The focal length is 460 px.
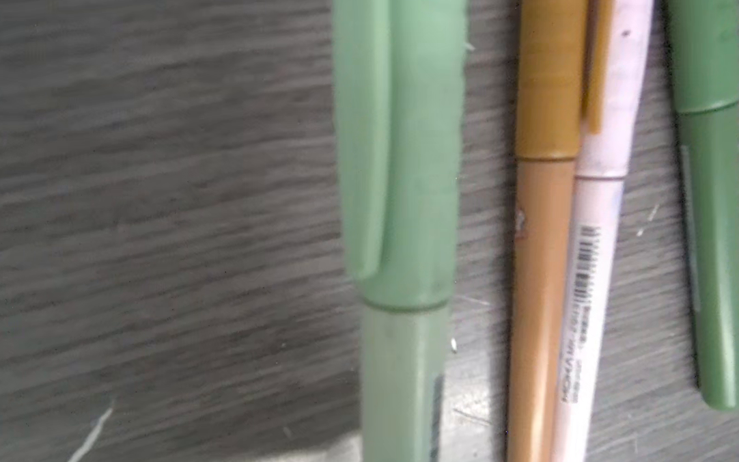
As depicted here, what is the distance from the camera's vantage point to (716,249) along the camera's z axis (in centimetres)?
11.0

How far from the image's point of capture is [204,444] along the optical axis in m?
0.10

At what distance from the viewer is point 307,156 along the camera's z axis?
0.10 meters

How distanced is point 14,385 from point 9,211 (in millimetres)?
32

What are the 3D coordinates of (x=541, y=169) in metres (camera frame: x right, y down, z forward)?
(0.037, -0.012, 0.096)

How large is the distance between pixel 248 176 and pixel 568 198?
0.07 meters

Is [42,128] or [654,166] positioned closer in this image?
[42,128]

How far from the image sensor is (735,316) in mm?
115

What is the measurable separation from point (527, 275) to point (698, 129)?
2.02 inches

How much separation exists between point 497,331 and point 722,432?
0.294ft

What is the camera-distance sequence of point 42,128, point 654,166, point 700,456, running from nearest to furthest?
point 42,128
point 654,166
point 700,456

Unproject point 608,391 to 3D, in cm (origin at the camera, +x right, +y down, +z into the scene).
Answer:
(6.7, 4.2, 12.2)

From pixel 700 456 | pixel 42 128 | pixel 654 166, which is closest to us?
pixel 42 128

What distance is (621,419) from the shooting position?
12.5 centimetres

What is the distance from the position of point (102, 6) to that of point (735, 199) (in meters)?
0.14

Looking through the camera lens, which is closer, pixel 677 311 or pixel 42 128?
pixel 42 128

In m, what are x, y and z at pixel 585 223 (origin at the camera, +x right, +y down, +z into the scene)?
(0.048, -0.001, 0.100)

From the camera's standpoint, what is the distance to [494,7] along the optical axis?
98 millimetres

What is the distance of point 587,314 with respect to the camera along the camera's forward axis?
0.338 feet

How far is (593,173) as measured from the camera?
97mm

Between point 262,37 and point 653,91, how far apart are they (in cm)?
9.0

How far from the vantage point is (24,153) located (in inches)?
3.31
